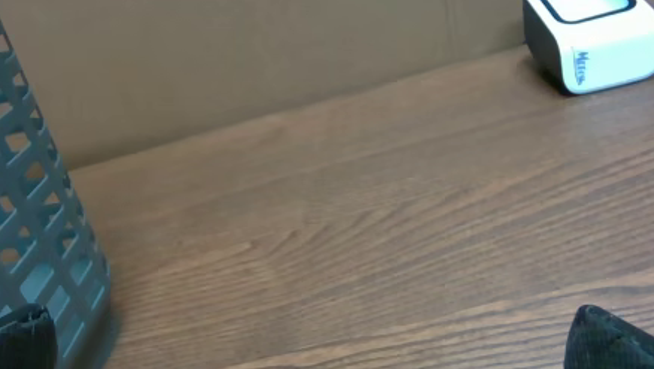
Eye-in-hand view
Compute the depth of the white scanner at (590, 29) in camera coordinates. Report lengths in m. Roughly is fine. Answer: 0.44 m
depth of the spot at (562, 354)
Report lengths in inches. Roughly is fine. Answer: 4 in
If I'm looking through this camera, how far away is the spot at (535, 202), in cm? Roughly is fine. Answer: 36 cm
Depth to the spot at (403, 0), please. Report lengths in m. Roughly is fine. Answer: 0.57 m
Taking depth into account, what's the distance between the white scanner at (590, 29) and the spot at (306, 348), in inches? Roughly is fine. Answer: 15 in
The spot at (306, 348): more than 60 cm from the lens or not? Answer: no
